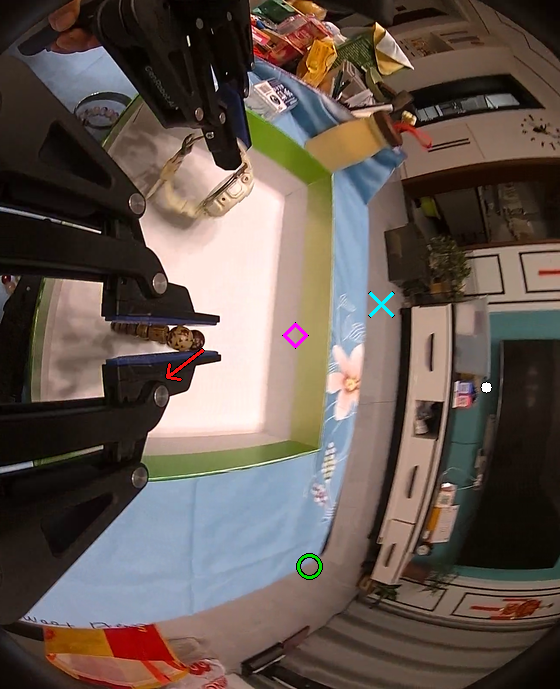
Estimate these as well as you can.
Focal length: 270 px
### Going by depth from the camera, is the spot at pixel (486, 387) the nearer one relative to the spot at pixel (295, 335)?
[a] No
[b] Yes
[a]

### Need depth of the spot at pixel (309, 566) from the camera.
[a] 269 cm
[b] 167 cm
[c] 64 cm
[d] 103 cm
[d]

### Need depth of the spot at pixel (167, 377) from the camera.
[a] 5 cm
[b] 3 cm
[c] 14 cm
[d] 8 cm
[d]

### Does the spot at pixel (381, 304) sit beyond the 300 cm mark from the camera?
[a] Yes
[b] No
[b]

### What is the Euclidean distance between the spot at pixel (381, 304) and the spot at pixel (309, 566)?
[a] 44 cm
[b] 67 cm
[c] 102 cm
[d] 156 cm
[d]

